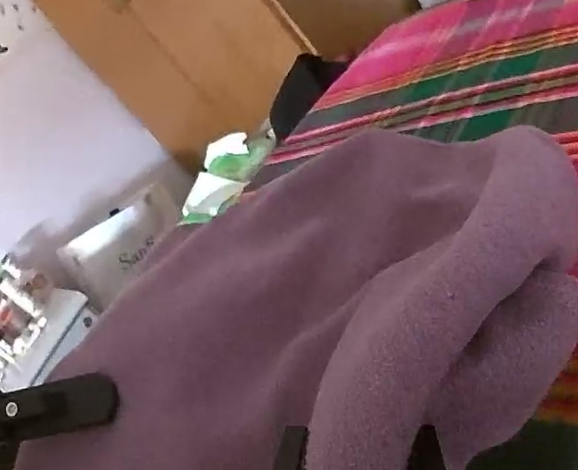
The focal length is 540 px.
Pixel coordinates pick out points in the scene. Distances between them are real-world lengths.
Straight-line distance, the point at (192, 87) to the point at (128, 157): 1.3 feet.
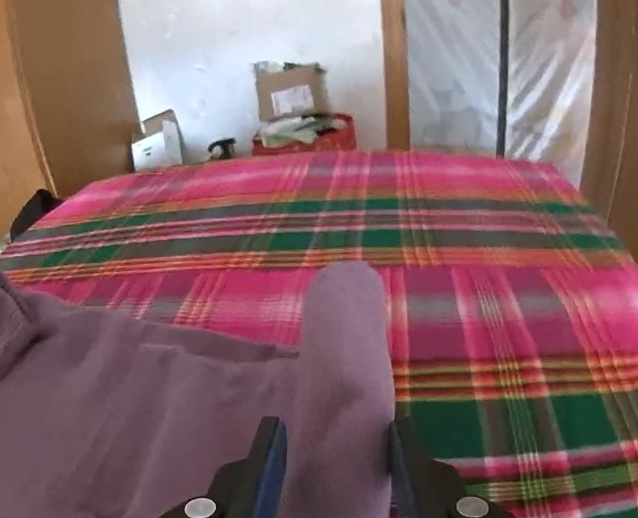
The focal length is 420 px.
Straight-line distance, the pink checked bed seen at (513, 289) to the point at (463, 326): 0.2 feet.
